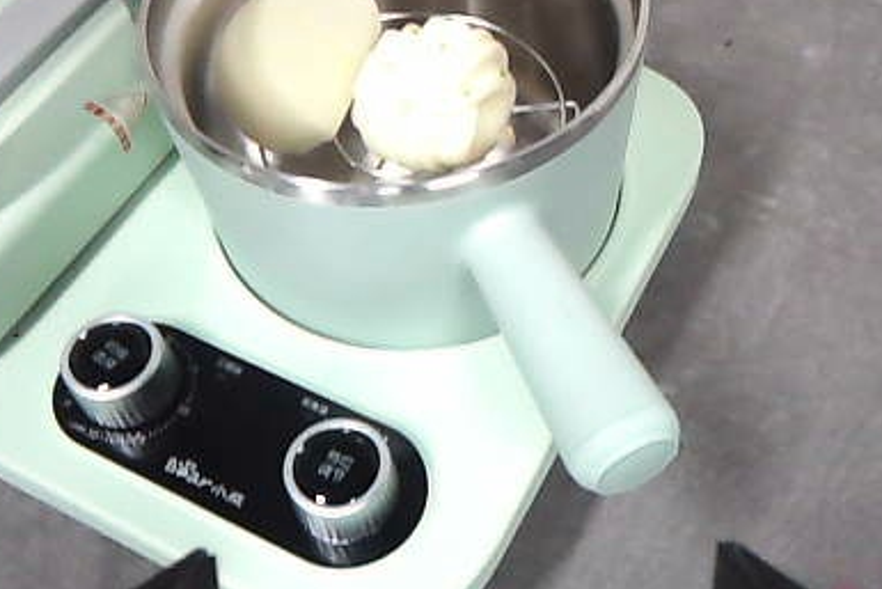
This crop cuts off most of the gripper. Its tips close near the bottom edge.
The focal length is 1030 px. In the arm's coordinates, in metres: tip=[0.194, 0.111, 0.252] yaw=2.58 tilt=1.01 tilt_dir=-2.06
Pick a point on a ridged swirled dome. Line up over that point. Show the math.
Ridged swirled dome: at (436, 92)
Where the gripper would land: below the picture
Offset right in the picture ≈ -0.021 m
Offset up in the picture ≈ 0.210 m
Picture right, in the arm's axes = (cos(yaw), sin(yaw)) = (cos(2.58), sin(2.58)) = (-0.846, 0.533)
Picture up, in the arm's axes = (-sin(yaw), cos(yaw)) = (-0.533, -0.846)
Move = offset right * picture right + offset up * picture up = -0.021 * (-0.846, 0.533) + 0.210 * (-0.533, -0.846) = (-0.094, -0.189) m
Goal = tip + move = (0.194, 0.111) + (-0.094, -0.189) = (0.100, -0.078) m
Length of the move = sqrt((-0.094)^2 + (-0.189)^2) = 0.211 m
Lined up already (within 0.02 m)? 0.211 >= 0.02, so no
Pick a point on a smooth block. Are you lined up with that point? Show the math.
Smooth block: at (294, 56)
Where the gripper would land: below the picture
Offset right in the picture ≈ -0.067 m
Offset up in the picture ≈ 0.223 m
Picture right, in the arm's axes = (cos(yaw), sin(yaw)) = (cos(2.58), sin(2.58)) = (-0.846, 0.533)
Picture up, in the arm's axes = (-sin(yaw), cos(yaw)) = (-0.533, -0.846)
Move = offset right * picture right + offset up * picture up = -0.067 * (-0.846, 0.533) + 0.223 * (-0.533, -0.846) = (-0.062, -0.224) m
Goal = tip + move = (0.194, 0.111) + (-0.062, -0.224) = (0.132, -0.113) m
Length of the move = sqrt((-0.062)^2 + (-0.224)^2) = 0.232 m
Lined up (within 0.02 m)? 0.232 >= 0.02, so no
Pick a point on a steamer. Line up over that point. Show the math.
Steamer: at (399, 234)
Where the gripper would land: below the picture
Offset right in the picture ≈ -0.030 m
Offset up in the picture ≈ 0.149 m
Picture right, in the arm's axes = (cos(yaw), sin(yaw)) = (cos(2.58), sin(2.58)) = (-0.846, 0.533)
Picture up, in the arm's axes = (-sin(yaw), cos(yaw)) = (-0.533, -0.846)
Move = offset right * picture right + offset up * picture up = -0.030 * (-0.846, 0.533) + 0.149 * (-0.533, -0.846) = (-0.054, -0.142) m
Goal = tip + move = (0.194, 0.111) + (-0.054, -0.142) = (0.140, -0.031) m
Length of the move = sqrt((-0.054)^2 + (-0.142)^2) = 0.152 m
Lined up already (within 0.02 m)? 0.152 >= 0.02, so no
